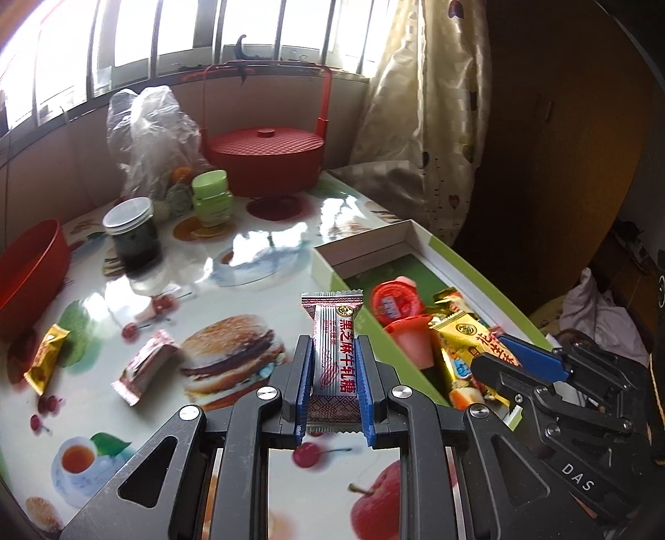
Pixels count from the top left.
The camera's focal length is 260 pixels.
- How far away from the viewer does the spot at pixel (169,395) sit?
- Estimated at 15.9 cm.
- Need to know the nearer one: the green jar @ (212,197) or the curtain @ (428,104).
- The green jar, I think.
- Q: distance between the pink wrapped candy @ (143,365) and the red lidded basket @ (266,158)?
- Roughly 32.0 cm in a straight line.
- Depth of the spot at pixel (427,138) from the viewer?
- Somewhere near 54.9 cm.
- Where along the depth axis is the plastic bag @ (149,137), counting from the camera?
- Depth: 25.1 cm.
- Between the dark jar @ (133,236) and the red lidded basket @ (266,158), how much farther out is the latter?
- 11.2 cm more distance.
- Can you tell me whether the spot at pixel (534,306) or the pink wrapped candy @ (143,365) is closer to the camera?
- The nearer one is the pink wrapped candy @ (143,365).
